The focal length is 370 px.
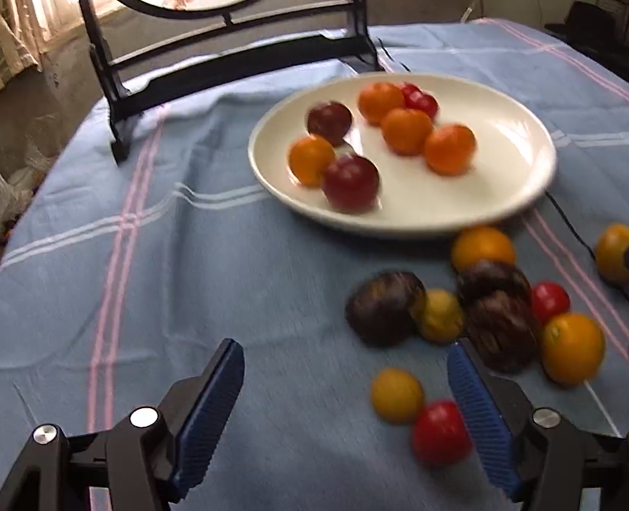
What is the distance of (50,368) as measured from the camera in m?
0.20

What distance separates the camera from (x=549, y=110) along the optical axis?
35.3 cm

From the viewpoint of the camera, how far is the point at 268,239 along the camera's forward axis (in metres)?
0.26

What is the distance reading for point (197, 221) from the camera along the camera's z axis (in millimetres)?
276

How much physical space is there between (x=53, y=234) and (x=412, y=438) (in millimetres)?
356

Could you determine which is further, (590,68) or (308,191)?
(590,68)

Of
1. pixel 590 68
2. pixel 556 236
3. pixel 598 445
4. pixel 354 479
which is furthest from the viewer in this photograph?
pixel 590 68

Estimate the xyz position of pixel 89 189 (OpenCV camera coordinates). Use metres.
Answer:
(-0.252, -0.072, 0.347)

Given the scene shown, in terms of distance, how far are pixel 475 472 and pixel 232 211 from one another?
0.24 metres

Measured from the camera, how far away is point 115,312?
0.23m

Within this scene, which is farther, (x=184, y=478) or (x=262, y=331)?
(x=262, y=331)

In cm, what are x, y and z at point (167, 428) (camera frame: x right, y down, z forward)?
(-3.5, 4.0, 7.4)

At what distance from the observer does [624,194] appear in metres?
0.24

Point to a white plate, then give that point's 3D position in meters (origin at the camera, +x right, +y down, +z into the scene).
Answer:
(517,141), at (0.181, -0.103, 0.281)

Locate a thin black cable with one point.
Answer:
(575,233)

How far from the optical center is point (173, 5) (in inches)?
13.45

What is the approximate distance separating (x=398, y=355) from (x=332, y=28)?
1137 mm

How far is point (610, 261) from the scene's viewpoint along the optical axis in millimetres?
176

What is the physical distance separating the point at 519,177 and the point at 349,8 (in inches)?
12.80
